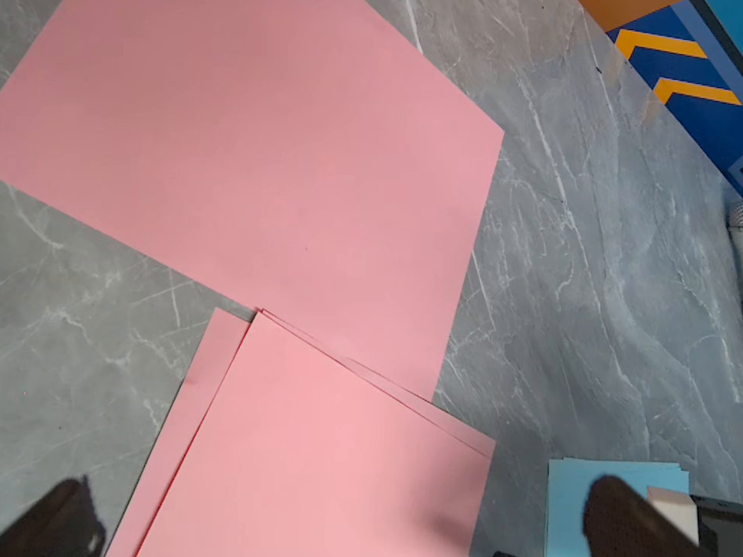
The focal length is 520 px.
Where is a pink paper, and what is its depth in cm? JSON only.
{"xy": [218, 112], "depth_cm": 28.8}
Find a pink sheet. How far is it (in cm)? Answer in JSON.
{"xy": [224, 329], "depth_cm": 27.5}
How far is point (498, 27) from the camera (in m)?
0.432
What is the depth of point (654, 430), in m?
0.497
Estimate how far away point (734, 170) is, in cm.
66.8
